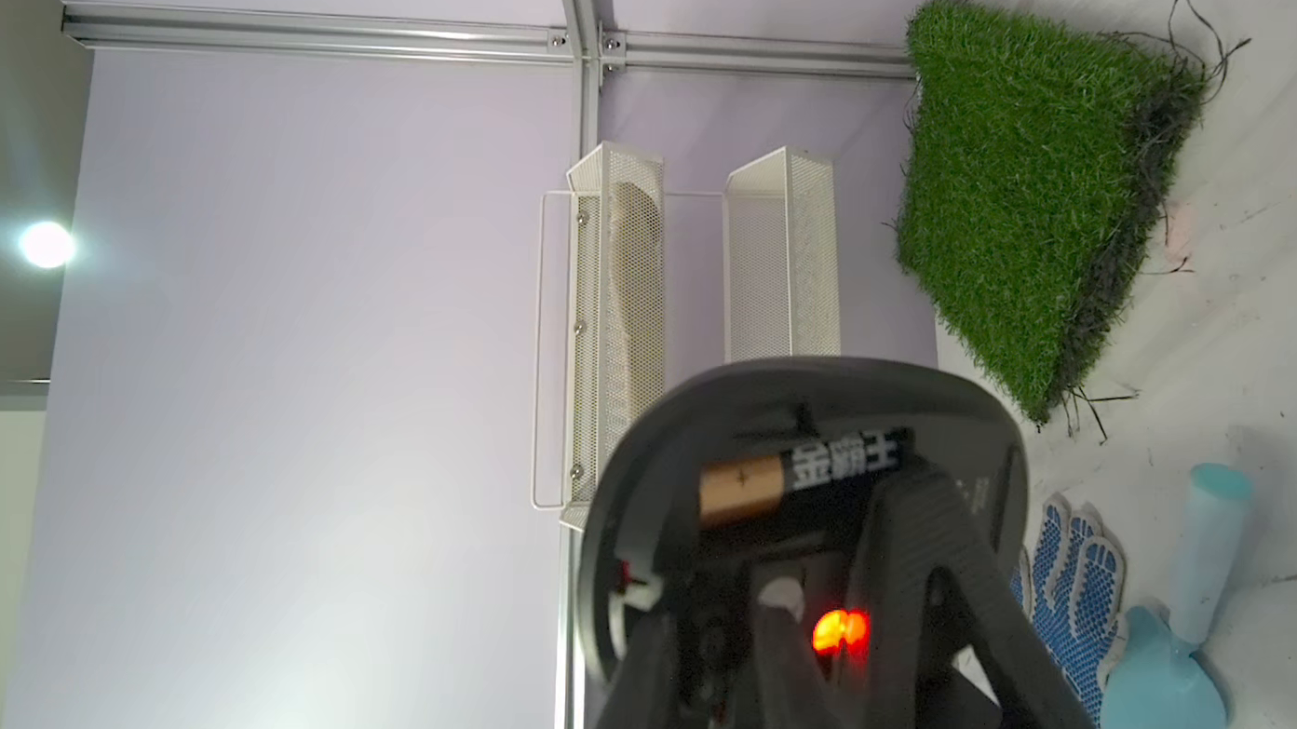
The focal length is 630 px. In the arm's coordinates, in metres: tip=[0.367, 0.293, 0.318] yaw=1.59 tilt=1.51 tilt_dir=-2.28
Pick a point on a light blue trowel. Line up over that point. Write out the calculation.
Light blue trowel: pixel (1165, 715)
Spot straight below the gripper: (714, 643)
Error right in the image ≈ -0.285 m, ignoring height (the point only appears right of the landing spot because of the viewpoint)
Error up in the image ≈ -0.103 m
Image right, in the arm's axes = (cos(yaw), sin(yaw)) = (cos(1.59), sin(1.59)) = (-0.019, 1.000)
Image up, in the arm's axes = (-sin(yaw), cos(yaw)) = (-1.000, -0.019)
Move = error right × image right + error up × image up = -0.285 × (-0.019, 1.000) + (-0.103) × (-1.000, -0.019) = (0.108, -0.283) m
Goal = tip + move = (0.367, 0.293) + (0.108, -0.283) = (0.475, 0.010) m
Distance to move = √(0.108² + (-0.283)²) = 0.303 m
Lined up before the move (within 0.02 m)? 0.303 ≥ 0.02, so no
